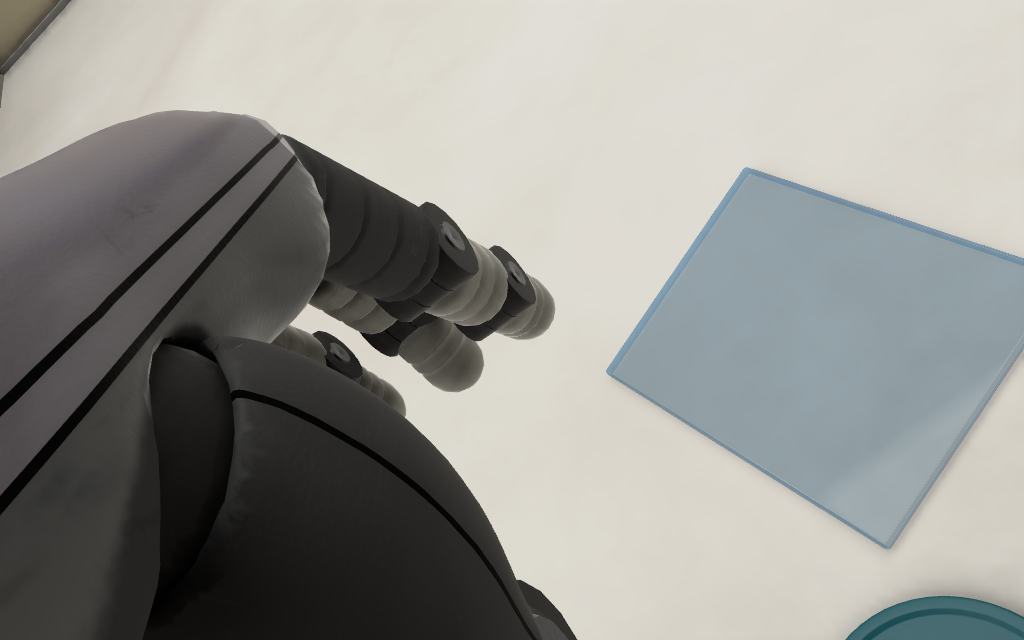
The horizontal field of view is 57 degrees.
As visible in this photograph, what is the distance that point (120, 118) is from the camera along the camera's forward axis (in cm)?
115.3

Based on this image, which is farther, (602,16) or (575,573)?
(602,16)

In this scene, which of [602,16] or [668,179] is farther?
[602,16]

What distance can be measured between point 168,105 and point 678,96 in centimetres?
71.0

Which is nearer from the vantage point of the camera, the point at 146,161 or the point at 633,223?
the point at 146,161

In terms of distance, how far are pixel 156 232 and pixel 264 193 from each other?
0.074ft

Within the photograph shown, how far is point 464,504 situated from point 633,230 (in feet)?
1.58

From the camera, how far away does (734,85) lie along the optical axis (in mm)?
563

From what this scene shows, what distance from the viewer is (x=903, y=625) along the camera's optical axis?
1.217ft

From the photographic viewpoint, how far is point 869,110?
497mm

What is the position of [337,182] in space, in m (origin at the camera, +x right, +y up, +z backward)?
(-0.025, 0.020, -0.136)

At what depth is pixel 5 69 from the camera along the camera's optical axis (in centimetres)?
155.9

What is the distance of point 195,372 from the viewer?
78mm

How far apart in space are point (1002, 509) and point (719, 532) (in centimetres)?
12.2

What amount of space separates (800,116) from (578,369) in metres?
0.19

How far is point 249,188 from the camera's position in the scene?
0.10 m

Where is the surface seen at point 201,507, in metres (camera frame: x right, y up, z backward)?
(-0.024, -0.015, -0.074)

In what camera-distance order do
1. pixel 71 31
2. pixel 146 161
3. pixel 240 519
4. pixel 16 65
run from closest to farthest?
pixel 240 519, pixel 146 161, pixel 71 31, pixel 16 65

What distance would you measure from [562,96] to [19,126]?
106.7 cm

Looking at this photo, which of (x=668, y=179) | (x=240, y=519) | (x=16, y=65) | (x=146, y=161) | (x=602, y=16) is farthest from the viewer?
(x=16, y=65)

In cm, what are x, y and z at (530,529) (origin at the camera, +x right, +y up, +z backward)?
(1.0, -11.4, -50.9)

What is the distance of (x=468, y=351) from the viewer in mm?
205

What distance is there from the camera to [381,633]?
8.0 cm
